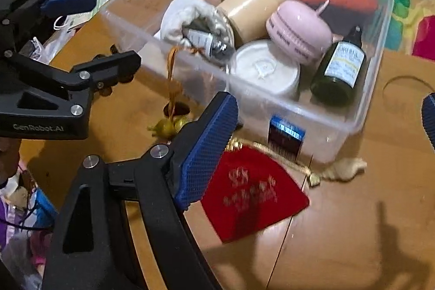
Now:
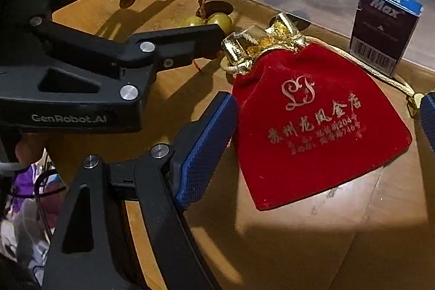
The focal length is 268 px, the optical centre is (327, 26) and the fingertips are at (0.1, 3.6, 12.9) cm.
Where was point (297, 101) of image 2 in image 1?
[238, 182]
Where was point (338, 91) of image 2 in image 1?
[262, 176]
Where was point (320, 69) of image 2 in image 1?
[250, 162]
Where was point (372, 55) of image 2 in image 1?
[281, 150]
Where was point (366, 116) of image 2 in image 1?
[279, 189]
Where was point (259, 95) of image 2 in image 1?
[216, 178]
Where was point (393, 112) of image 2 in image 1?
[296, 186]
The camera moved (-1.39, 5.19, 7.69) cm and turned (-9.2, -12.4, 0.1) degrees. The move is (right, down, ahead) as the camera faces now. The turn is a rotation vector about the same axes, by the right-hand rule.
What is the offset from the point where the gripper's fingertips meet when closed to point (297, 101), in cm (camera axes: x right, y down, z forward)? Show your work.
In image 1: (238, 182)
Lens distortion: too large to triangulate
Depth by eye ≈ 10.9 cm
Right of the camera = (x - centre x) × depth / focal length = (297 - 327) × 10.9 / 268 = -1.2 cm
Down from the camera = (y - centre y) × depth / focal length = (101 - 26) × 10.9 / 268 = 3.1 cm
Offset = (right, down, depth) - fingertips = (-1.2, 3.1, 10.9) - (0.1, 3.6, 12.9) = (-1.3, -0.5, -2.0) cm
Between the fingers? maybe
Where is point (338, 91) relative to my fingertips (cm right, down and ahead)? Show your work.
In image 1: (262, 176)
Lens distortion: too large to triangulate
Depth by eye ≈ 11.3 cm
Right of the camera = (x - centre x) × depth / focal length = (338 - 327) × 11.3 / 268 = 0.5 cm
Down from the camera = (y - centre y) × depth / focal length = (91 - 26) × 11.3 / 268 = 2.7 cm
Offset = (right, down, depth) - fingertips = (0.5, 2.7, 11.3) - (0.1, 3.6, 12.9) = (0.4, -0.9, -1.6) cm
Between the fingers? maybe
